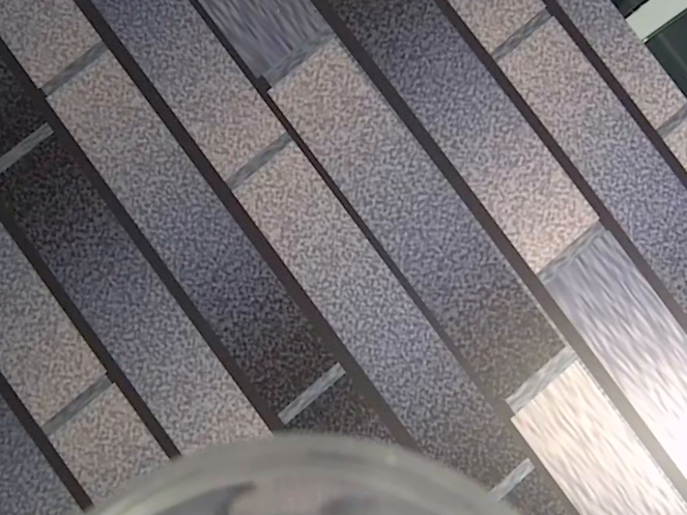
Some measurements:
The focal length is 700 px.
Operator: is the camera less than 300 millimetres away from the surface at x=74, y=279
Robot: no
Operator: Give me the range from the camera to the surface at x=618, y=268. Use mm.
Robot: 667 millimetres
Operator: Does the surface at x=452, y=164 sit beyond the 1000 millimetres mark from the camera?
Robot: no
Operator: How far is the surface at x=13, y=307 from where the picture was taken, in mm?
Robot: 600 millimetres
Operator: Camera distance of the surface at x=669, y=103, in mm?
Robot: 682 millimetres
Operator: how far away is the surface at x=403, y=330 from the surface at x=618, y=268
Use mm.
Robot: 206 millimetres
Operator: Could you estimate how far the surface at x=221, y=285 is from the camera, in mm?
Robot: 621 millimetres
Operator: Need depth of the surface at x=403, y=330 from the camera. Use mm.
Robot: 638 millimetres
